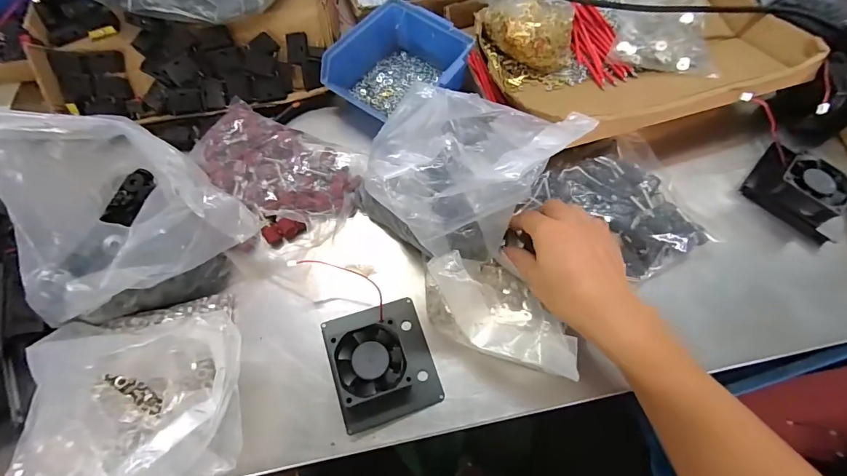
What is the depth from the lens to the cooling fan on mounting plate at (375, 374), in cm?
35.9
